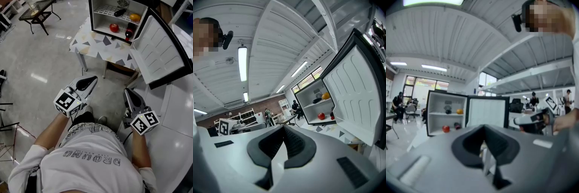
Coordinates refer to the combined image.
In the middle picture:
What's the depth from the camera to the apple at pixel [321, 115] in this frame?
58.3 cm.
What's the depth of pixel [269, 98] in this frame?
468.7 cm.
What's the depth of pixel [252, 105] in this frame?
379.7 cm.
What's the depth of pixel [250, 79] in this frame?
193.4 cm.
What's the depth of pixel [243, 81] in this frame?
202.3 cm.
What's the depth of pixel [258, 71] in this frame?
204.2 cm.
